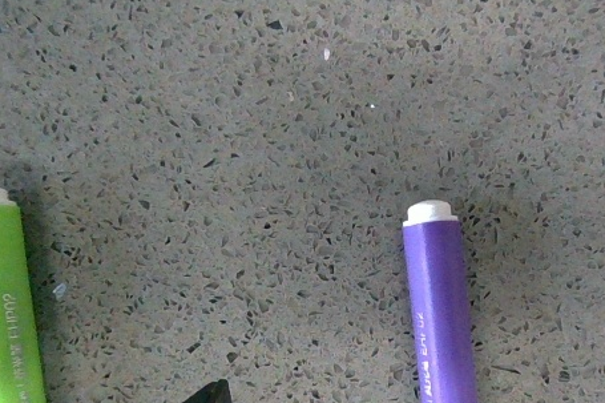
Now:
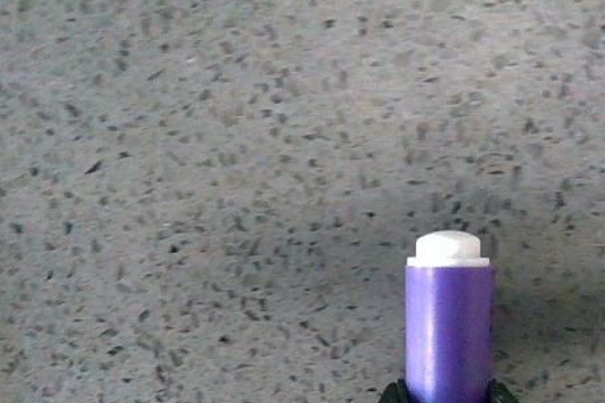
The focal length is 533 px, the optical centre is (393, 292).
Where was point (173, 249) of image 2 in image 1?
[267, 226]
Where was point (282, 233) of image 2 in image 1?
[349, 219]
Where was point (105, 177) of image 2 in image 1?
[217, 170]
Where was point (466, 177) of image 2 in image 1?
[478, 187]
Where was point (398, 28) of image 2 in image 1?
[437, 84]
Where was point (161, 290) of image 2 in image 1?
[255, 255]
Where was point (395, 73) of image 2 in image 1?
[433, 114]
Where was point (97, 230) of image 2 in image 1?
[208, 209]
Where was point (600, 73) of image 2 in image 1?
[568, 126]
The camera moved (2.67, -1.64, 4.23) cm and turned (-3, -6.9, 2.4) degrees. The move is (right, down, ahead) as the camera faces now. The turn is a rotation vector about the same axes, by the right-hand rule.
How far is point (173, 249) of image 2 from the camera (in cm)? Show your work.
Same point in image 1: (267, 226)
Lens distortion: small
Without the rotation = (267, 226) rotated by (3, 6.9, -2.4) degrees = (329, 203)
Shift in x = 329 - 173 = 156 px
Pixels from centre = 329 - 393 = -64 px
Depth = (focal length * move right - pixels from centre * move ahead) / shift = (533 * 2.67 - (-64) * 4.23) / 156 = (1423.11 - (-270.72)) / 156 = 1693.83 / 156 = 10.9 cm
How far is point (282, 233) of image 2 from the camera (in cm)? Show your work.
Same point in image 1: (349, 219)
Lens distortion: small
Without the rotation = (349, 219) rotated by (3, 6.9, -2.4) degrees = (410, 191)
Shift in x = 410 - 282 = 128 px
Pixels from centre = 410 - 393 = 17 px
Depth = (focal length * move right - pixels from centre * move ahead) / shift = (533 * 2.67 - 17 * 4.23) / 128 = (1423.11 - 71.91) / 128 = 1351.2 / 128 = 10.6 cm
